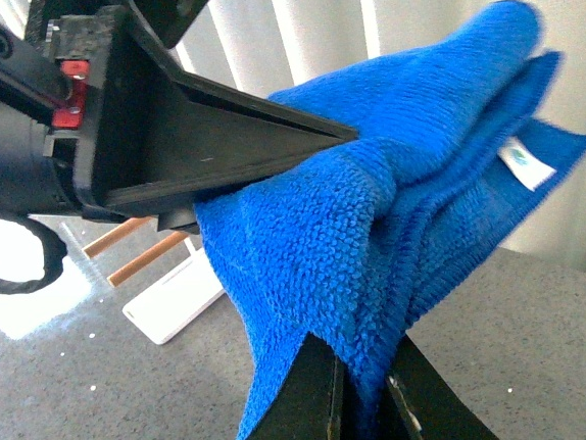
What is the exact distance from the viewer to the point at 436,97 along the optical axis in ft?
0.404

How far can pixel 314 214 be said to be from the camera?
0.298 ft

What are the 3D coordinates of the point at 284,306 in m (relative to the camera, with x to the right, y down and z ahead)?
(-0.002, 0.018, 0.085)

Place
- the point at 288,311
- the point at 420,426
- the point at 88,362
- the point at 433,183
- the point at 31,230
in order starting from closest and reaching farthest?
the point at 420,426 < the point at 288,311 < the point at 433,183 < the point at 31,230 < the point at 88,362

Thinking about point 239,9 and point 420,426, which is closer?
point 420,426

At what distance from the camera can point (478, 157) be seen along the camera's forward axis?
0.122m

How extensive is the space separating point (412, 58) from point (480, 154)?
42mm

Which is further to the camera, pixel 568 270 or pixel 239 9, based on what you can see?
pixel 239 9

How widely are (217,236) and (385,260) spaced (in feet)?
0.165

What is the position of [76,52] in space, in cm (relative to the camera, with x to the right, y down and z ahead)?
(-6.6, -5.1, 12.3)

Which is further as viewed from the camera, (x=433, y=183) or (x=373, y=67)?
(x=373, y=67)

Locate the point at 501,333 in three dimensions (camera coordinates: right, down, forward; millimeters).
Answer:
(221, 120, 421)

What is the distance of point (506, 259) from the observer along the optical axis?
502 mm

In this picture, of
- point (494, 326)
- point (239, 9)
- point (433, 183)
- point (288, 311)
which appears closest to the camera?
point (288, 311)

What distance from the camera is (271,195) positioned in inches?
4.16

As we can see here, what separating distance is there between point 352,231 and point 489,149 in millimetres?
67

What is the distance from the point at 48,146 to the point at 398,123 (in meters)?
0.108

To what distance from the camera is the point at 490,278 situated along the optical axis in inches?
19.14

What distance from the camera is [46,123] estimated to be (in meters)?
0.127

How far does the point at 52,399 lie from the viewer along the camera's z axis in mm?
489

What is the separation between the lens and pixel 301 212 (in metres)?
0.094
